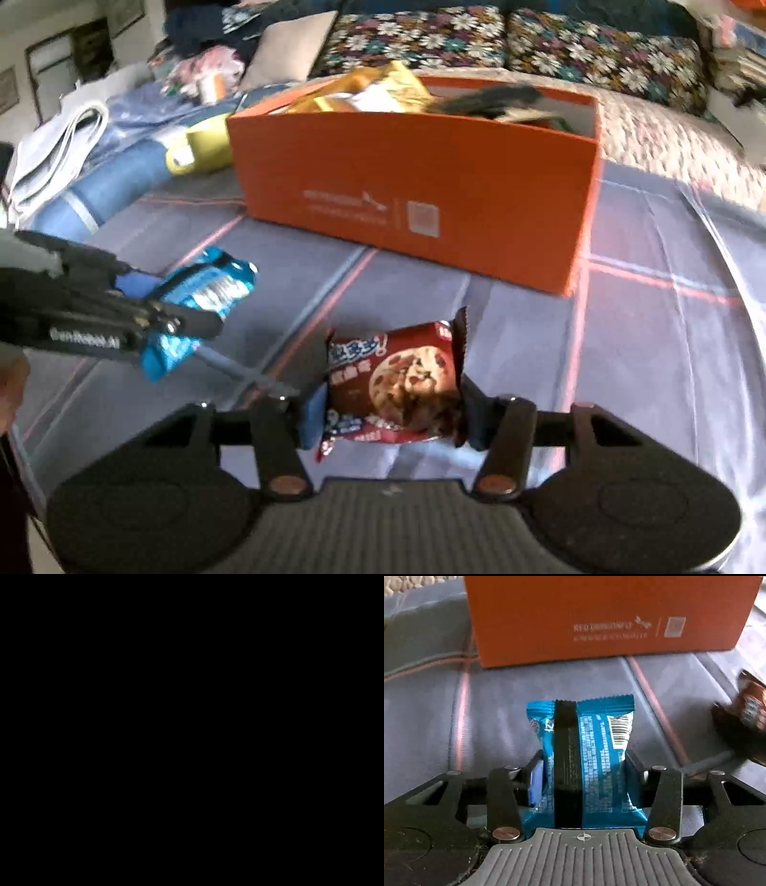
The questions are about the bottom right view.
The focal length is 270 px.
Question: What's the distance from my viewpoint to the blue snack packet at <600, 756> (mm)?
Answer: About 139 mm.

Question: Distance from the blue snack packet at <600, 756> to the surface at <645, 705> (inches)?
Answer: About 3.7 in.

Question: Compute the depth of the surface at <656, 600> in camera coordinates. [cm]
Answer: About 19.9 cm.

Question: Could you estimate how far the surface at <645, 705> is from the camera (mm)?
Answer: About 214 mm.

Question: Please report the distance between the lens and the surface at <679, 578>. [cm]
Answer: About 18.3 cm.

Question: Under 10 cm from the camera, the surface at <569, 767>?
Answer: No.

